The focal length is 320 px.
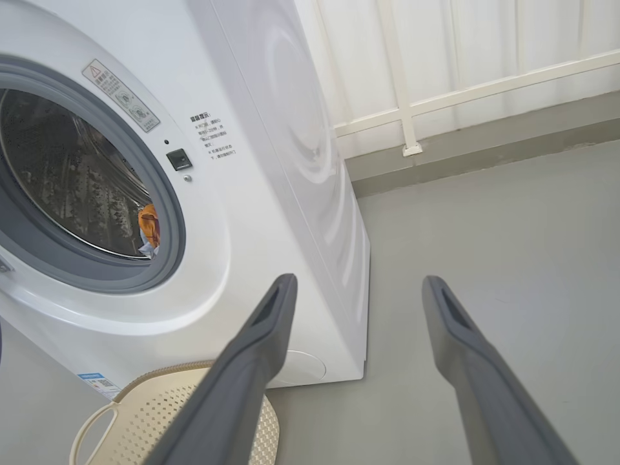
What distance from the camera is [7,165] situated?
49.7 centimetres

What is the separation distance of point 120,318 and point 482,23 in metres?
1.150

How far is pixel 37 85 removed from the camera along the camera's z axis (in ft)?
1.134

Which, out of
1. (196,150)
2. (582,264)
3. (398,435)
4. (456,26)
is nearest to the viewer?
(196,150)

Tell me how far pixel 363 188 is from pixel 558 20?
75.7 cm

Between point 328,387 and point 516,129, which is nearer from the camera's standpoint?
point 328,387

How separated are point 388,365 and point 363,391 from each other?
61mm

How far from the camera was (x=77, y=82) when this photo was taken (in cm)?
34.5

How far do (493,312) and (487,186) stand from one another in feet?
1.555

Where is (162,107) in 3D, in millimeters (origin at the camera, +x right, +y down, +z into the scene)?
(-148, -127, 337)

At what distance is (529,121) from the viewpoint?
0.961 metres

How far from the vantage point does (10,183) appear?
0.504 metres

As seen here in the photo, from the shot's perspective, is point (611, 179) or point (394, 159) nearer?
point (611, 179)

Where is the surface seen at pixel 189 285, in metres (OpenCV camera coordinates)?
(-0.174, 0.077, 0.490)

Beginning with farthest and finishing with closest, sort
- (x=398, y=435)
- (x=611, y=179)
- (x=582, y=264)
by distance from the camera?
(x=611, y=179) → (x=582, y=264) → (x=398, y=435)

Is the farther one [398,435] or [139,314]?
[139,314]

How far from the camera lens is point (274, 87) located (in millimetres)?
412

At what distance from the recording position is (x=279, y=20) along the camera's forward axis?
46.8cm

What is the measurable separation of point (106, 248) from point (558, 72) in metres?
1.262

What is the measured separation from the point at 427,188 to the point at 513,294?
1.670 ft

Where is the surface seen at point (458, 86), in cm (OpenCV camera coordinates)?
(47.7, -47.4, 96.7)

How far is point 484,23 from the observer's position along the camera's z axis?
2.814ft

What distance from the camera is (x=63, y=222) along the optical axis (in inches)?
22.36
